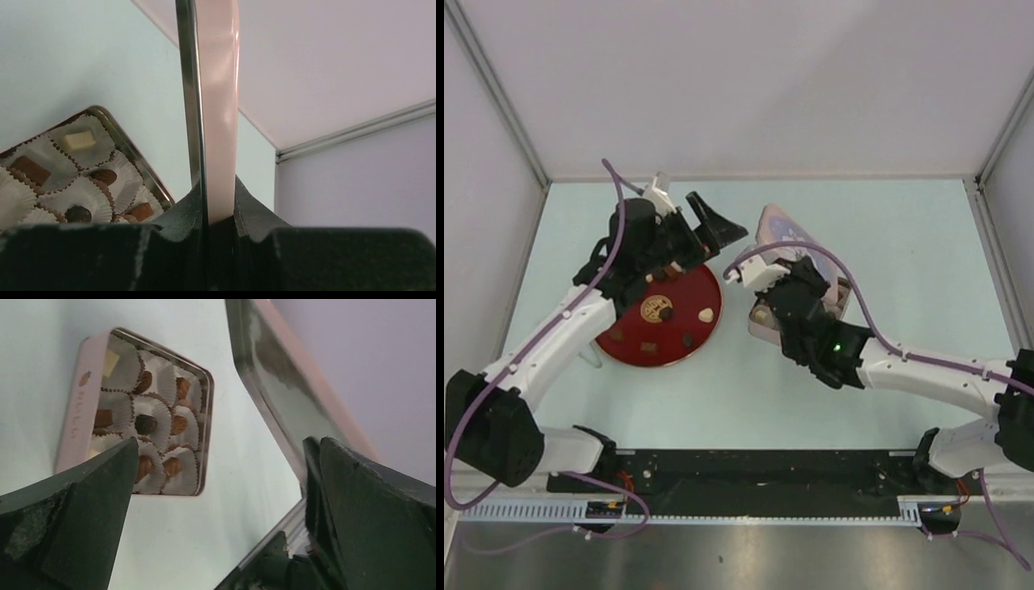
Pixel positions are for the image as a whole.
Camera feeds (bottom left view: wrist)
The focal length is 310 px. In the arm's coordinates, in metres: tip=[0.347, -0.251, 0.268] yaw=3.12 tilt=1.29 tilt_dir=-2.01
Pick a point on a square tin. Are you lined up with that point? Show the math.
Square tin: pixel (76, 411)
Going straight down, the gripper lands at: (16, 455)
Offset right in the picture ≈ 0.043 m
Offset up in the picture ≈ 0.047 m
Picture right, in the arm's axes = (cos(yaw), sin(yaw)) = (cos(3.12), sin(3.12)) = (-1.000, 0.022)
Picture up, in the arm's axes = (-sin(yaw), cos(yaw)) = (-0.022, -1.000)
Move = offset right × picture right + offset up × picture up = 0.043 × (-1.000, 0.022) + 0.047 × (-0.022, -1.000) = (-0.044, -0.046) m
Target = tip + move = (0.347, -0.251) + (-0.044, -0.046) = (0.303, -0.297) m
Length of the move = √((-0.044)² + (-0.046)²) = 0.064 m
Lined up (within 0.02 m)? 0.064 ≥ 0.02, so no
